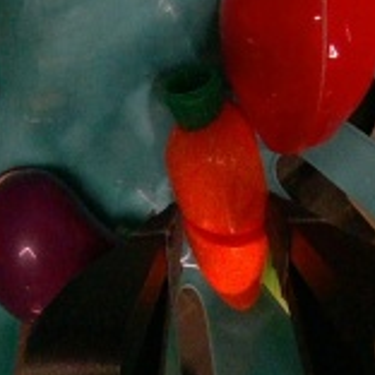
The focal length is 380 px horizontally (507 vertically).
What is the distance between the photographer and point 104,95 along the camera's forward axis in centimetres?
14.2

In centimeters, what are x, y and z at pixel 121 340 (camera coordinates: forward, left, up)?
(7.4, 1.3, -2.2)

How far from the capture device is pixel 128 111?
146 mm

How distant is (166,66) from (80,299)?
0.080 meters

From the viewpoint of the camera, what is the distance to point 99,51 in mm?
136

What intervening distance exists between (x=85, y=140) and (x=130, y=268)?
62mm

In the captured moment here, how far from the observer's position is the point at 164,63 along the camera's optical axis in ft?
0.465

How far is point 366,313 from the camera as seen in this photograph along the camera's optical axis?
7.4cm

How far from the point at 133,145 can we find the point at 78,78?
0.028m

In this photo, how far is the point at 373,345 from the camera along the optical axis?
0.072 metres

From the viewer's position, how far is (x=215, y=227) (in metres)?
0.132

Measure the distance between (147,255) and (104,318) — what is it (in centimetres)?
2.6

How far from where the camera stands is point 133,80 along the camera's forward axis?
142 millimetres

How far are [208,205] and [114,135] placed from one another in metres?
0.044

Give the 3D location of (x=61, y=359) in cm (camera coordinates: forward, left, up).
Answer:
(7.2, 2.4, -2.4)

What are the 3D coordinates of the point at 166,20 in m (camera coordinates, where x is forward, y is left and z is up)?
(0.136, 0.007, 0.046)

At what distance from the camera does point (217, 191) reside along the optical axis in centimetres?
12.9
